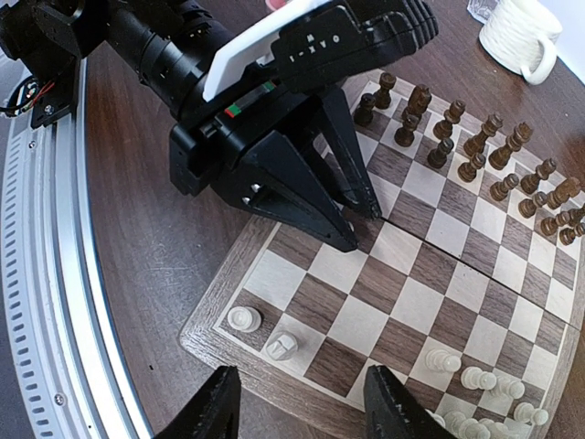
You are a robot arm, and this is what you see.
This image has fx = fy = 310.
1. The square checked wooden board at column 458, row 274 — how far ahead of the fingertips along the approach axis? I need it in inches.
About 4.0 inches
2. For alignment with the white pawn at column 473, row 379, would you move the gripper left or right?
Right
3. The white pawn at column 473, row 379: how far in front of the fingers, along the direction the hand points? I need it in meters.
About 0.043 meters
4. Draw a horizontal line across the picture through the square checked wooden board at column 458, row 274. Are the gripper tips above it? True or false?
False
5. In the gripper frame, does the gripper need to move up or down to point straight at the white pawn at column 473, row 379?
Down
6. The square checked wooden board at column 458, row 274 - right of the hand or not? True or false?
True
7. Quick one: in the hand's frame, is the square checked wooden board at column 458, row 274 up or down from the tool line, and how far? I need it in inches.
1.1 inches down
